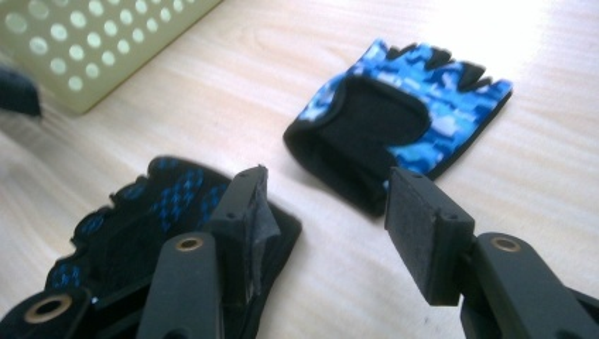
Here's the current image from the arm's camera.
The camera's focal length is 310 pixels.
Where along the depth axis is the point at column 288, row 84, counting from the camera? 0.216 meters
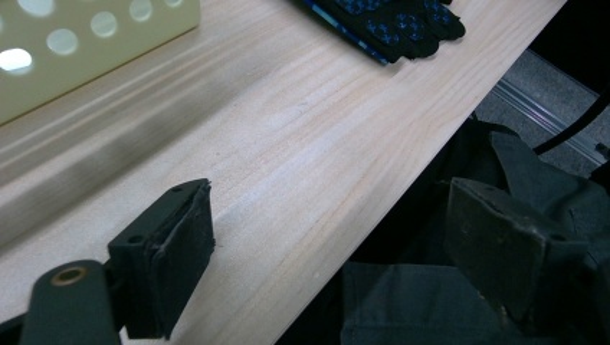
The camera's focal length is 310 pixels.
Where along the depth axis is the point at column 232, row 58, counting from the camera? 0.146 meters
